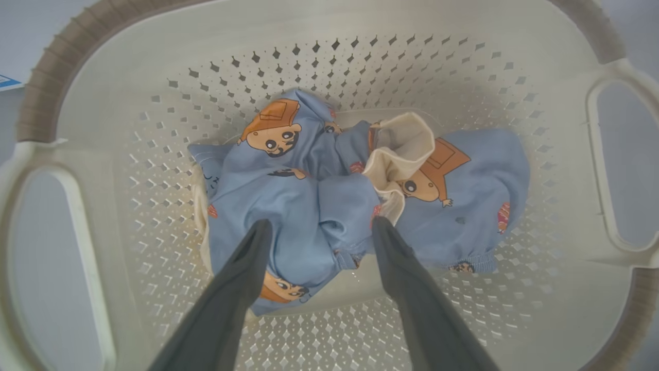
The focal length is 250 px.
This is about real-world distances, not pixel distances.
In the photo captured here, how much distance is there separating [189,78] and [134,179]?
63 millimetres

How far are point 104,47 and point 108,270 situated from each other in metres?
0.098

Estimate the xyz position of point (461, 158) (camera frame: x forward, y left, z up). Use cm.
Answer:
(14.9, -7.8, 1.3)

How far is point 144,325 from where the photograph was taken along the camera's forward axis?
126 mm

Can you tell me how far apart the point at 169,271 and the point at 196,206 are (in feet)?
0.158

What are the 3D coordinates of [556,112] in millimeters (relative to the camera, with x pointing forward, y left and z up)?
(151, -139, 42)

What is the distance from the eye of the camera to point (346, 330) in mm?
195

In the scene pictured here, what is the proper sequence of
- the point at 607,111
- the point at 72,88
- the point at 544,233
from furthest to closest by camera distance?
the point at 544,233, the point at 607,111, the point at 72,88

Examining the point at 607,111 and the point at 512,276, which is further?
the point at 512,276

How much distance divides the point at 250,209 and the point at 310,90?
9.9 cm

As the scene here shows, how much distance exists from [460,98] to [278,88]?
139 mm

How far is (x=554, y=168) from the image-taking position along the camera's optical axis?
0.161m

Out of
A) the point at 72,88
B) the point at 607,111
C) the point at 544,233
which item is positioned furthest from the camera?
the point at 544,233

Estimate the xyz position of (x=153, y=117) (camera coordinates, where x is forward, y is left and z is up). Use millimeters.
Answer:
(143, 100, 37)

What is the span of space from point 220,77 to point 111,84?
0.054 meters

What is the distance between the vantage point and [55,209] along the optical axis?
0.099 metres

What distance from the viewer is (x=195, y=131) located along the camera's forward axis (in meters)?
0.179

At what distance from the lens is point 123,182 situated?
0.131 meters

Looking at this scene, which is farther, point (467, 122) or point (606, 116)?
point (467, 122)

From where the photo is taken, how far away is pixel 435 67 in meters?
0.181

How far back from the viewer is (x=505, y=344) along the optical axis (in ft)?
0.499

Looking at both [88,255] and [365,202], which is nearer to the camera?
[88,255]

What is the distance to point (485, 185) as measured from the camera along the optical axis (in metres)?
0.149
